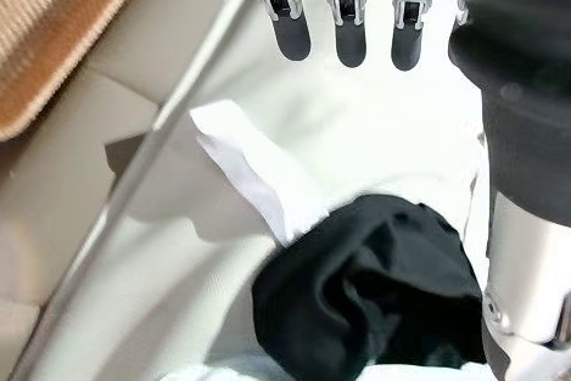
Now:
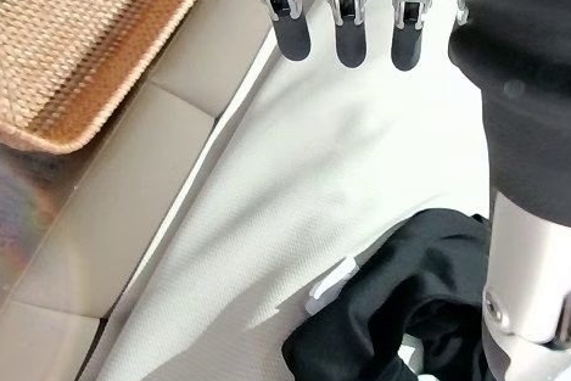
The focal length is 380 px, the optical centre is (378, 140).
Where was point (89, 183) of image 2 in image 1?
[25, 170]
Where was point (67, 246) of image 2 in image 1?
[3, 234]
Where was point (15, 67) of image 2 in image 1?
out of view
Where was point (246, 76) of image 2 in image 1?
[193, 62]
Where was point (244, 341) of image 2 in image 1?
[184, 324]
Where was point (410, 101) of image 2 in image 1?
[358, 91]
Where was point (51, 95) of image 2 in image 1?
out of view
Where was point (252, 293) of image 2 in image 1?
[194, 278]
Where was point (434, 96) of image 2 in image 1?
[381, 86]
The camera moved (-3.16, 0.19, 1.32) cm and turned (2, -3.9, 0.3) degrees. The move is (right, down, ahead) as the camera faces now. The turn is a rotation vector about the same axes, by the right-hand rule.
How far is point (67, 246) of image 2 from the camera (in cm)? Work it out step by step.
Same point in image 1: (3, 234)
Lens distortion: too large to triangulate
Estimated depth ≈ 34.2 cm
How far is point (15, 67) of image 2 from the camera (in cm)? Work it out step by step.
Same point in image 1: out of view, so can't triangulate
Estimated depth ≈ 37.6 cm
